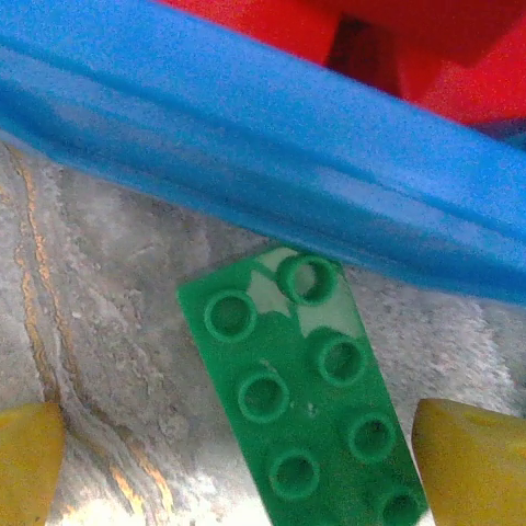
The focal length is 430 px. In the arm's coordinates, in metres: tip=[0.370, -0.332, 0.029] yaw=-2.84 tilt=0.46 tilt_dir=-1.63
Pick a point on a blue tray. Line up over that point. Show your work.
Blue tray: pixel (138, 93)
Spot straight below the gripper: (236, 425)
Gap right in the picture ≈ -0.018 m
Gap up in the picture ≈ 0.052 m
Picture right, in the arm's axes = (cos(yaw), sin(yaw)) = (cos(-2.84), sin(-2.84)) = (-0.955, -0.297)
Picture up, in the arm's axes = (-sin(yaw), cos(yaw)) = (0.297, -0.955)
Move = gap right × picture right + gap up × picture up = -0.018 × (-0.955, -0.297) + 0.052 × (0.297, -0.955) = (0.033, -0.044) m
Target = tip + move = (0.370, -0.332) + (0.033, -0.044) = (0.403, -0.376) m
Length of the move = √(0.033² + (-0.044)²) = 0.055 m
Lined up already (within 0.02 m)? 0.055 ≥ 0.02, so no
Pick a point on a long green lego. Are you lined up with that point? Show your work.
Long green lego: pixel (274, 322)
Spot straight below the gripper: (236, 425)
Gap right in the picture ≈ 0.004 m
Gap up in the picture ≈ 0.024 m
Picture right, in the arm's axes = (cos(yaw), sin(yaw)) = (cos(-2.84), sin(-2.84)) = (-0.955, -0.297)
Picture up, in the arm's axes = (-sin(yaw), cos(yaw)) = (0.297, -0.955)
Move = gap right × picture right + gap up × picture up = 0.004 × (-0.955, -0.297) + 0.024 × (0.297, -0.955) = (0.003, -0.024) m
Target = tip + move = (0.370, -0.332) + (0.003, -0.024) = (0.373, -0.356) m
Length of the move = √(0.003² + (-0.024)²) = 0.024 m
Lined up (within 0.02 m)? 0.024 ≥ 0.02, so no
